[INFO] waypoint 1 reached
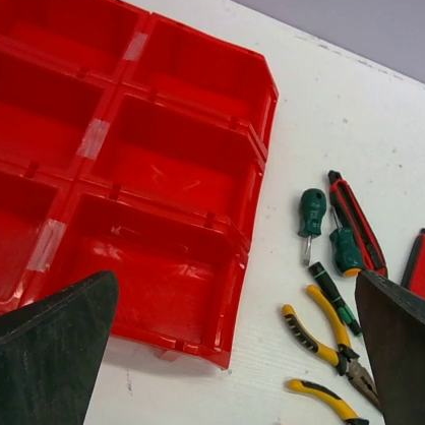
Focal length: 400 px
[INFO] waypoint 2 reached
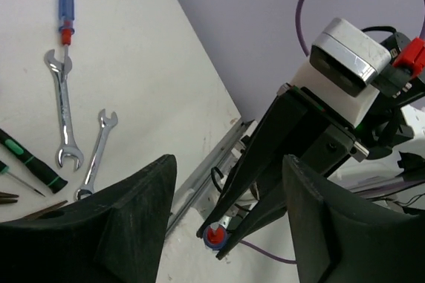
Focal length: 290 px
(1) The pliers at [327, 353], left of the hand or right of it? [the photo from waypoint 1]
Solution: Right
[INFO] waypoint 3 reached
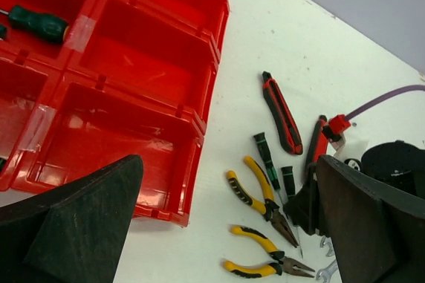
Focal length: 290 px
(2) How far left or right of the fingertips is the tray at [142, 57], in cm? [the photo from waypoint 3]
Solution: Left: 13.3 cm
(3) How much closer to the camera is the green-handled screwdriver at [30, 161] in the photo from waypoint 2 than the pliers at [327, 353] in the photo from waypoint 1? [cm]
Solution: 10.0 cm
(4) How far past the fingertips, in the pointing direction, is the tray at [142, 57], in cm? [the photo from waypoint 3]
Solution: Around 25.8 cm
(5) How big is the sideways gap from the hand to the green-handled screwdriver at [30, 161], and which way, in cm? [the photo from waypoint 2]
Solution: Left: 22.9 cm
